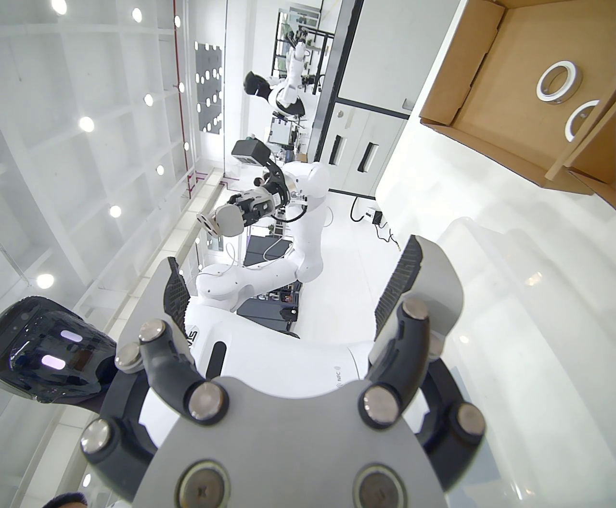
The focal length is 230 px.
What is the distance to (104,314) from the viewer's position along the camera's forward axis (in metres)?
4.608

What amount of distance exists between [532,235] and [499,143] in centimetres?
15.9

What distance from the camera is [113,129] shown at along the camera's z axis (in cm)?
425.2

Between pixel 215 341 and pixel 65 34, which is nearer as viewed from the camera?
pixel 215 341

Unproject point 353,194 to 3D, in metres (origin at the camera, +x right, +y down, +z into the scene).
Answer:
(0.262, -0.235, 1.090)

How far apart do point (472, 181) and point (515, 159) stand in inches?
4.01

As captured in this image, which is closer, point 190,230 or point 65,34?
point 65,34

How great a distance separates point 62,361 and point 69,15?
5.069 meters

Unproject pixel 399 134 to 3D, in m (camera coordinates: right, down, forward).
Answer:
(0.400, -0.430, 0.888)

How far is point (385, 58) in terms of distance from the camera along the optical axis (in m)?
0.723

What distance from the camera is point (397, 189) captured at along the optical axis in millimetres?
646

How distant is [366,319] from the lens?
2479 mm

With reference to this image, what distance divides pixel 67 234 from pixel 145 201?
1.966 m

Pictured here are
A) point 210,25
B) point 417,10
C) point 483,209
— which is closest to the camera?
point 483,209

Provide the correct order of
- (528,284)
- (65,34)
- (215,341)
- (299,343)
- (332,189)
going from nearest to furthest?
(528,284)
(215,341)
(299,343)
(332,189)
(65,34)

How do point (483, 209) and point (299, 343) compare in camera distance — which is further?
point (299, 343)

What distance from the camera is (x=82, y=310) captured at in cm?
417.5

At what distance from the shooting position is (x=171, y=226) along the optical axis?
6.454 metres

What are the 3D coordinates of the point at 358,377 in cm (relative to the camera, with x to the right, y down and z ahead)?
(11.3, 24.8, 42.4)

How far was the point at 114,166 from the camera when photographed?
4444mm

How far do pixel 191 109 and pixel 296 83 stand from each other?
19.669 ft

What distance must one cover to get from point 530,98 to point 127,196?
619.1 cm

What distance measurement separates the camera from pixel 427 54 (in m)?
0.705
